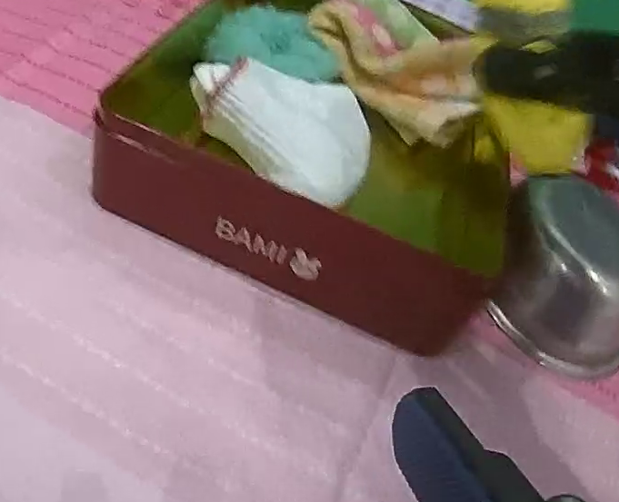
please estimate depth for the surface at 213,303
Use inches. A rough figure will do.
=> Looking through the camera, the surface at 213,303 is about 9 in away.
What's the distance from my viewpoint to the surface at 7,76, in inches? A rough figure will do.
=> Measured from the camera, the surface at 7,76 is 10 in away.
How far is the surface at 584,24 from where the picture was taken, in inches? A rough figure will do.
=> The distance from the camera to the surface at 584,24 is 21 in.
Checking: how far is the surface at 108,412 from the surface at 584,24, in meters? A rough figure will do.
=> The surface at 108,412 and the surface at 584,24 are 0.59 m apart.
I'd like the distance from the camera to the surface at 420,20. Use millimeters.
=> The estimated depth of the surface at 420,20 from the camera is 355 mm.
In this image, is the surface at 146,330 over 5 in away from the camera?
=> yes
